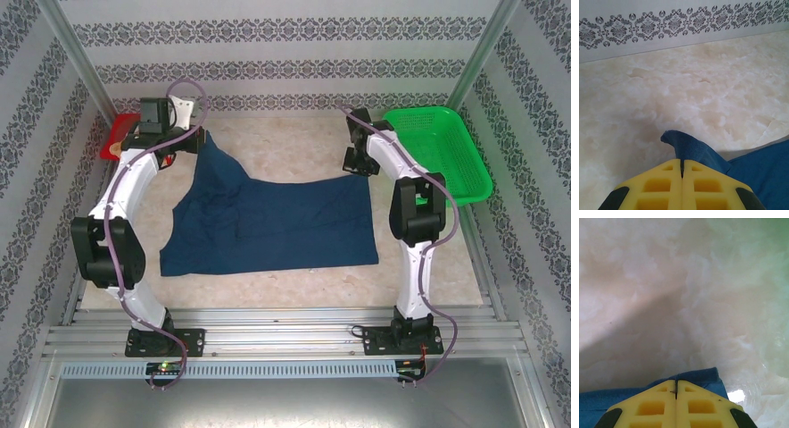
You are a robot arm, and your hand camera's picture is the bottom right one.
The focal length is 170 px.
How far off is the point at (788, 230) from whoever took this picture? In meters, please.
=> 0.150 meters
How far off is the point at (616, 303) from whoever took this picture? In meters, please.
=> 0.146 meters
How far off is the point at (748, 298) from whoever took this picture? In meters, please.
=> 0.155 meters
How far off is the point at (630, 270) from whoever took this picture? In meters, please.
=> 0.143 meters
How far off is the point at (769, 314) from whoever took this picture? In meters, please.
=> 0.159 meters
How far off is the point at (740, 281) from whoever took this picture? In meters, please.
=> 0.153 meters
